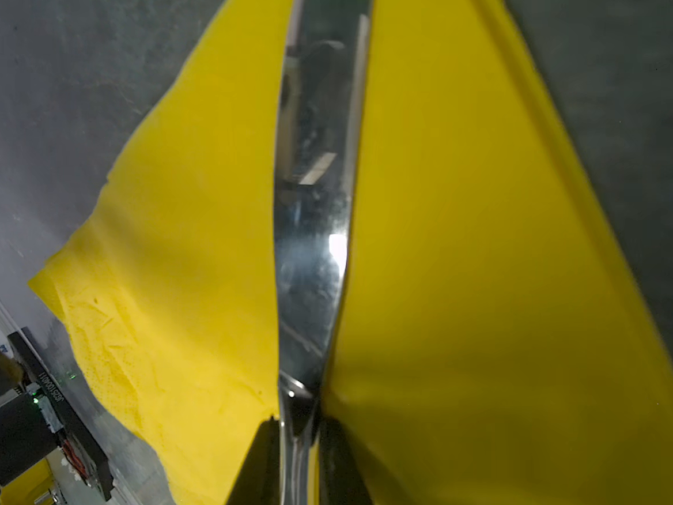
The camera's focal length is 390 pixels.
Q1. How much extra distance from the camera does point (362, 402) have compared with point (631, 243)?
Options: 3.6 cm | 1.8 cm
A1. 3.6 cm

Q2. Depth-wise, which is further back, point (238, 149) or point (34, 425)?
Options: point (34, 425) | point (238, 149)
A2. point (34, 425)

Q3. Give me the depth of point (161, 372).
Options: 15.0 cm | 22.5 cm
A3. 15.0 cm

